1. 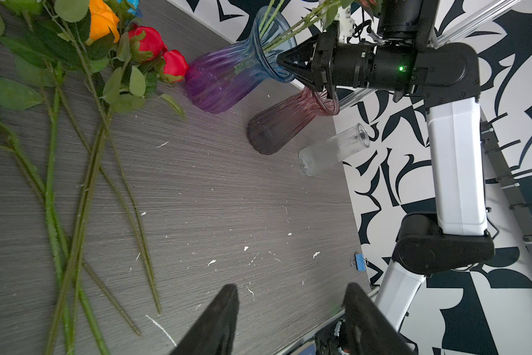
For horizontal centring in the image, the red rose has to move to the right.
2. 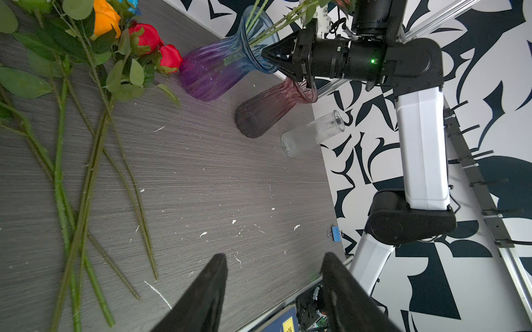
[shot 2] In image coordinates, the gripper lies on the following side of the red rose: right.
